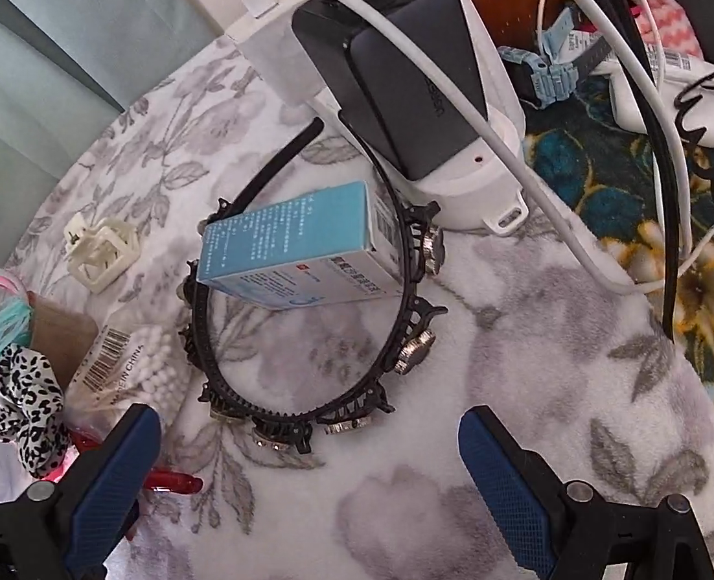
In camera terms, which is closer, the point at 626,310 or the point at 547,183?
the point at 626,310

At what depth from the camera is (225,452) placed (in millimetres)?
159

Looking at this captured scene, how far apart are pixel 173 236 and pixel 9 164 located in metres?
0.30

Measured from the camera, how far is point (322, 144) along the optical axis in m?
0.21

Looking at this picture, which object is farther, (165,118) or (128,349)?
(165,118)

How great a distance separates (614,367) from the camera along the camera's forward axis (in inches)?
4.42

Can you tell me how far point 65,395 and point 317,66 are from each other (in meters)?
0.20

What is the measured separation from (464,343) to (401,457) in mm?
46

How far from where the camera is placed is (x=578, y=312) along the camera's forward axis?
12.4 cm

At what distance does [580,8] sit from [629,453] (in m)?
0.33

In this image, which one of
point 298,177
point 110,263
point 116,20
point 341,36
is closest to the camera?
point 341,36

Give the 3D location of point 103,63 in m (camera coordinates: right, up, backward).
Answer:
(-0.243, 0.229, -0.288)

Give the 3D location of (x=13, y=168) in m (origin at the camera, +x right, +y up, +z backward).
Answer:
(-0.383, 0.142, -0.309)

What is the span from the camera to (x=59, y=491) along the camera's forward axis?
57 mm

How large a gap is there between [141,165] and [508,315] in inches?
12.21

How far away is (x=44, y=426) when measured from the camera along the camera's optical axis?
0.468 ft

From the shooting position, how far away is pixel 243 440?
0.518 ft

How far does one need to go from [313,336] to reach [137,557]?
15.9 cm

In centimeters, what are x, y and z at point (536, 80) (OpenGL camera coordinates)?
(12.4, 13.7, -21.9)

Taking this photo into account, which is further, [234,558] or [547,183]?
[547,183]

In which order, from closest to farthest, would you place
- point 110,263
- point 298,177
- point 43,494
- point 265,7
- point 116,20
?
point 43,494 < point 265,7 < point 298,177 < point 110,263 < point 116,20

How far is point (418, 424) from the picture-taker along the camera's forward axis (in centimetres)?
13.3

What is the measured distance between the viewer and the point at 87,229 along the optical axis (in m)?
0.22
